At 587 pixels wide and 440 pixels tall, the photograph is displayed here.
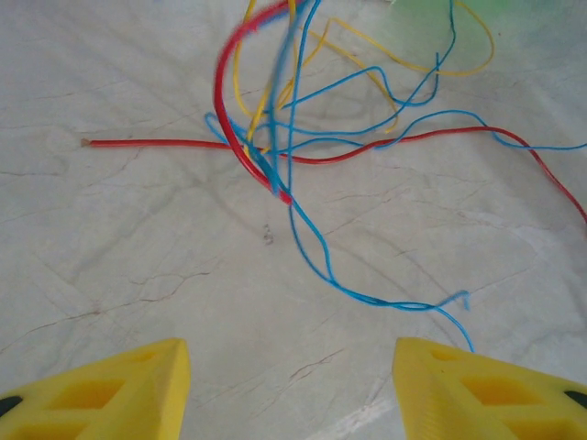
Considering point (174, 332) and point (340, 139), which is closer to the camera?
point (174, 332)

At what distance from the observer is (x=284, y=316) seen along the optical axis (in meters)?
0.186

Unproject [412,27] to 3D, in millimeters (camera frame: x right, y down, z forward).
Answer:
(105, -164, 301)

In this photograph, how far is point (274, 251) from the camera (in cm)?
19.5

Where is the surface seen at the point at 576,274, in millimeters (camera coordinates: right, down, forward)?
(226, 42, 279)

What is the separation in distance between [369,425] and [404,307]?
6.8 centimetres

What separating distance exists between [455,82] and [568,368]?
0.231m

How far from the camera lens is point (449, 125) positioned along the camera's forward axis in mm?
279

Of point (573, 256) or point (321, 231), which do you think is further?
point (573, 256)

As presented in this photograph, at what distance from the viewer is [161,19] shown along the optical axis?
0.703 feet

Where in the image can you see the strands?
(266,156)

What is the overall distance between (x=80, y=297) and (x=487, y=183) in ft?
0.911

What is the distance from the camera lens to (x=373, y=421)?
185mm

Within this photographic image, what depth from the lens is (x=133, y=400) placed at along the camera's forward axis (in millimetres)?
64

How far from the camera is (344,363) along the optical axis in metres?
0.190

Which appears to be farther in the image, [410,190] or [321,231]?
[410,190]

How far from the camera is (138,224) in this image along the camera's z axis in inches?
6.86

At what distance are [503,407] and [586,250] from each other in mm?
313
